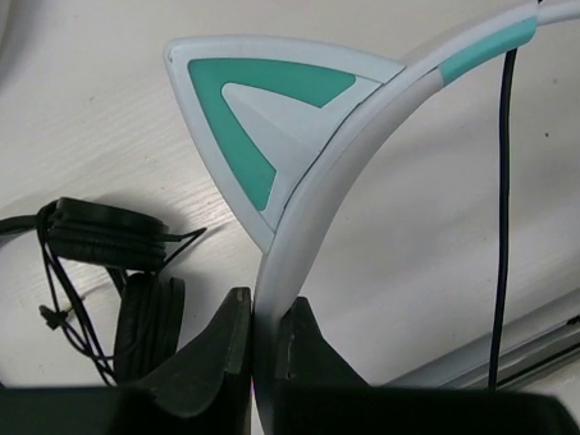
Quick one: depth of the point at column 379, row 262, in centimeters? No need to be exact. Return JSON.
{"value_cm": 34}
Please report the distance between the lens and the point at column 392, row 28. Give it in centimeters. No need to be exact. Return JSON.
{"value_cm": 34}
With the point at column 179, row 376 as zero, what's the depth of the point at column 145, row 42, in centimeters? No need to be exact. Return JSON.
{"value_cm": 26}
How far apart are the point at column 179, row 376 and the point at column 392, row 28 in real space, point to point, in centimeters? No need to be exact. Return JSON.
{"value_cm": 31}
